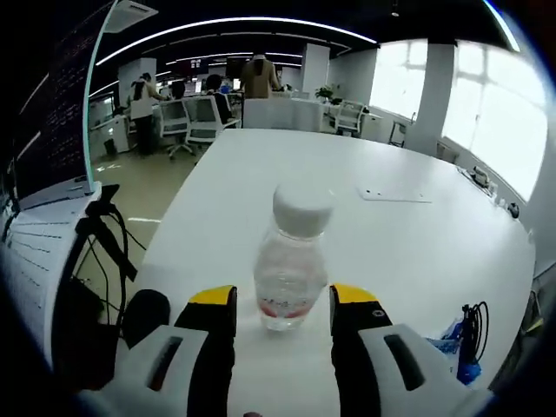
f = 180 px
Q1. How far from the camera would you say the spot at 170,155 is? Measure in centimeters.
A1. 217.4

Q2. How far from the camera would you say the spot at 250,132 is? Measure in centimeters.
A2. 80.3

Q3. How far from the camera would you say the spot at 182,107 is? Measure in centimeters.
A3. 193.4

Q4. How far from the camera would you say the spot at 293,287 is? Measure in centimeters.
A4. 10.8

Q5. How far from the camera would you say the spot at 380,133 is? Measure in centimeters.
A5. 293.2

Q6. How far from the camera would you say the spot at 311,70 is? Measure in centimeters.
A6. 429.2

